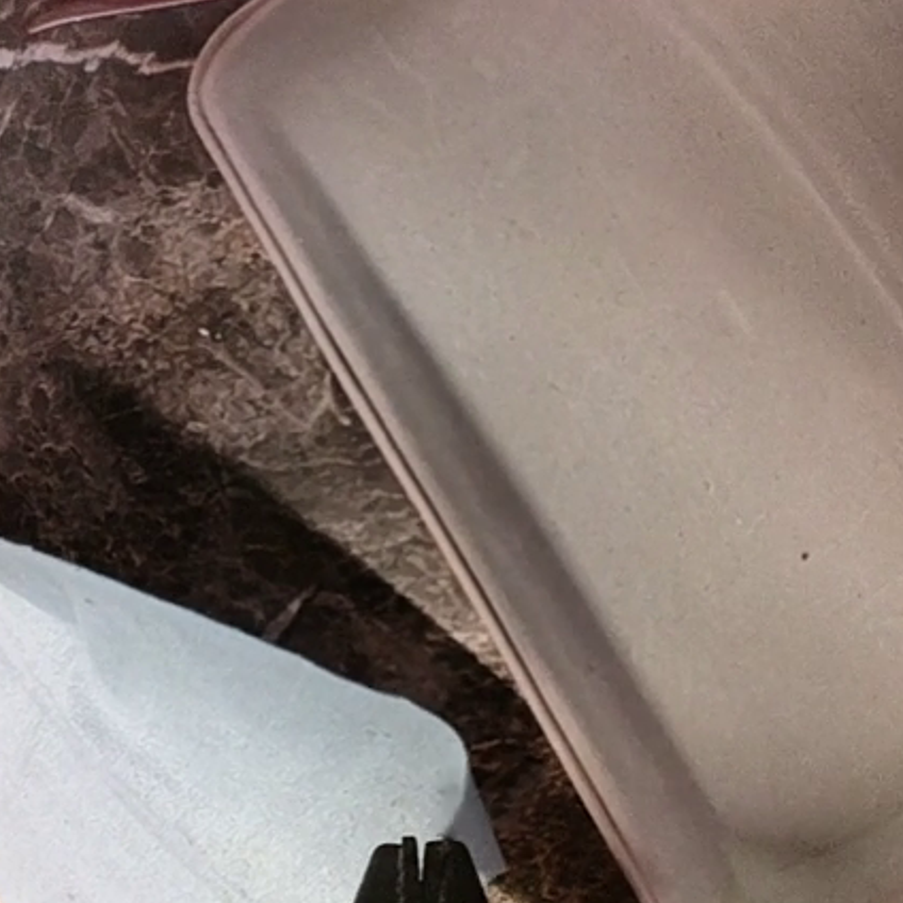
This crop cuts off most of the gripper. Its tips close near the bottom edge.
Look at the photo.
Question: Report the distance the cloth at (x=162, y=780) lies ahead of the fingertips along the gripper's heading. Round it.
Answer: 3 centimeters

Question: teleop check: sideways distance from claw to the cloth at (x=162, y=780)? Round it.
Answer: left by 5 centimeters

